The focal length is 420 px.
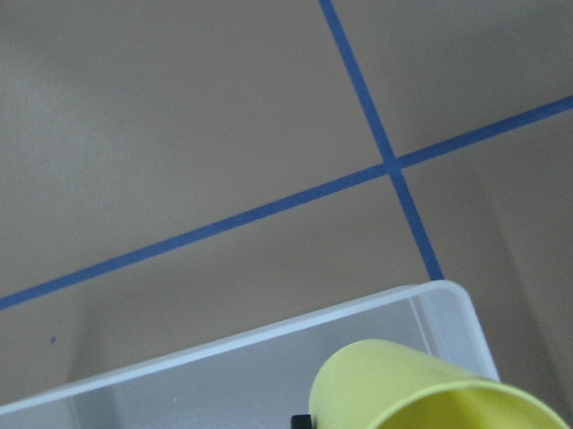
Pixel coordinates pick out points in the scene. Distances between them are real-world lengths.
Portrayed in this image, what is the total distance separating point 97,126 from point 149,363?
0.685 feet

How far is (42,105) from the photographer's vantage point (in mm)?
375

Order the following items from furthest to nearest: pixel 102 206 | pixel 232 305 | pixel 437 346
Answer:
pixel 102 206 > pixel 232 305 > pixel 437 346

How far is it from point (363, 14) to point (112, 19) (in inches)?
8.79

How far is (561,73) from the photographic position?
1.057ft

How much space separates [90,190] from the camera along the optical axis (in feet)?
1.187

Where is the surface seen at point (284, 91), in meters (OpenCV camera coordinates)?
(-0.002, -0.105, 0.348)

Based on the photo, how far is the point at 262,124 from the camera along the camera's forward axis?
0.348 m

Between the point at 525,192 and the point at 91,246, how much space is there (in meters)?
0.355

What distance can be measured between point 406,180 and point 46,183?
0.310 meters

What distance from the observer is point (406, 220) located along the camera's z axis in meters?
0.326

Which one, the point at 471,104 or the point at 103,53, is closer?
the point at 471,104

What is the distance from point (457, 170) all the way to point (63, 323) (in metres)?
0.349

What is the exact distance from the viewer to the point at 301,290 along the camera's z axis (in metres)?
0.332

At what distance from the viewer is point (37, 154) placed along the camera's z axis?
37.2 centimetres

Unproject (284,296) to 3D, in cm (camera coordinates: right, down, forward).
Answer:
(-0.2, 6.3, 33.3)

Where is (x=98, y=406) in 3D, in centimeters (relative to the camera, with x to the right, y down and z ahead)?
(-15.5, 15.7, 34.3)

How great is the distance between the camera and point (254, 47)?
0.355 metres

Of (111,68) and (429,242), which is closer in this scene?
(429,242)

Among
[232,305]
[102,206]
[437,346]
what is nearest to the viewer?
[437,346]

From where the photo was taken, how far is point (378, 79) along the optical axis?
1.115 feet

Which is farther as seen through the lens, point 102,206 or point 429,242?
point 102,206

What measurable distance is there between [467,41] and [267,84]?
0.165 metres
